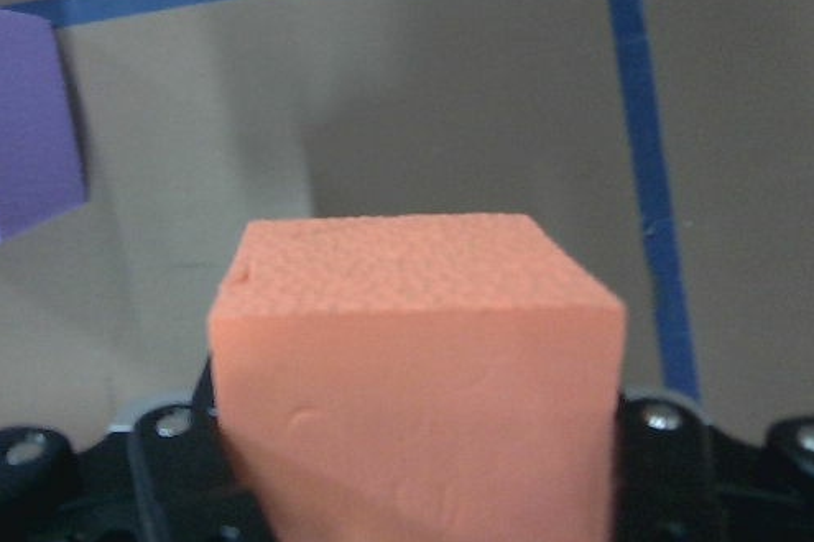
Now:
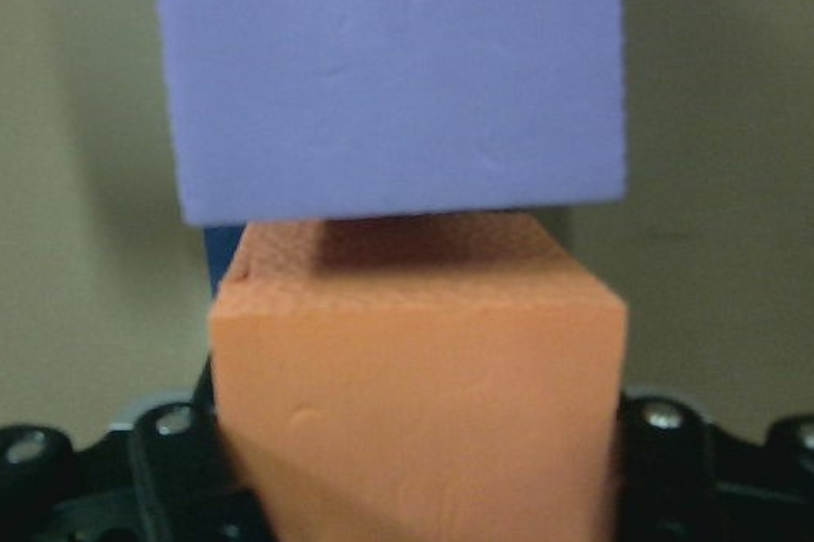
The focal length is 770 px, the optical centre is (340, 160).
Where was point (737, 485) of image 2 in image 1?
on the gripper
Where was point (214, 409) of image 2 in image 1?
on the gripper
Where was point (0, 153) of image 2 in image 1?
out of view
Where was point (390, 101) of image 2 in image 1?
out of view
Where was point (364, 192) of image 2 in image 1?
out of view
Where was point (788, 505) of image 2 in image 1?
on the gripper
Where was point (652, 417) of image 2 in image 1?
on the gripper
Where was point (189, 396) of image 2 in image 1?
on the gripper
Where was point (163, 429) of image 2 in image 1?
on the gripper
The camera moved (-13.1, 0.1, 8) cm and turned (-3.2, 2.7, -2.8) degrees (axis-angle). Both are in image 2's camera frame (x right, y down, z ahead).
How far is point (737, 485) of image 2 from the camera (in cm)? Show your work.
Same point in image 1: it moves with the camera, so can't triangulate
Depth by eye: about 10.0 cm
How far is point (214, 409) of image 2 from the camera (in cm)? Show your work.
Same point in image 1: it moves with the camera, so can't triangulate
Depth by eye: about 11.1 cm
